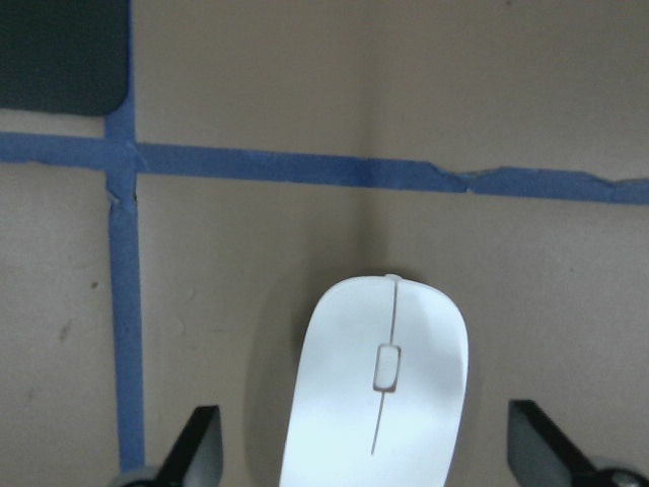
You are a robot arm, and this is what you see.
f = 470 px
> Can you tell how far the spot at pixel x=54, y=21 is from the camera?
It's 14.1 centimeters away.
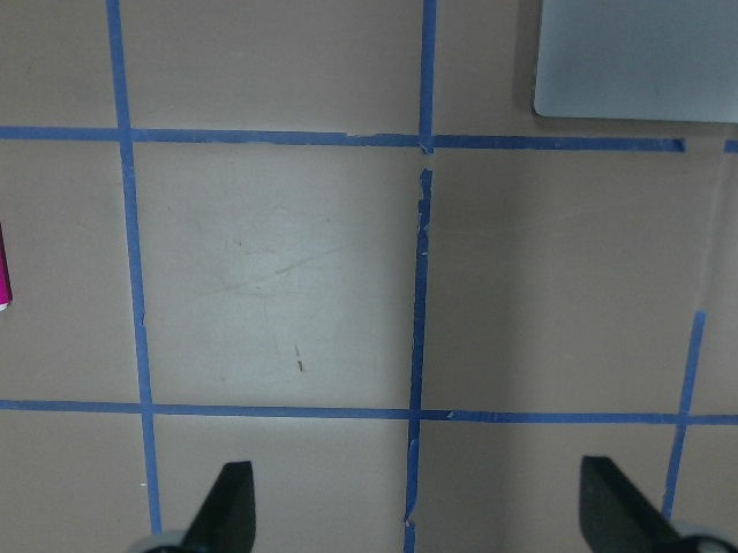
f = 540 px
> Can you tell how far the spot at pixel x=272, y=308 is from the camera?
It's 46.8 centimeters away.
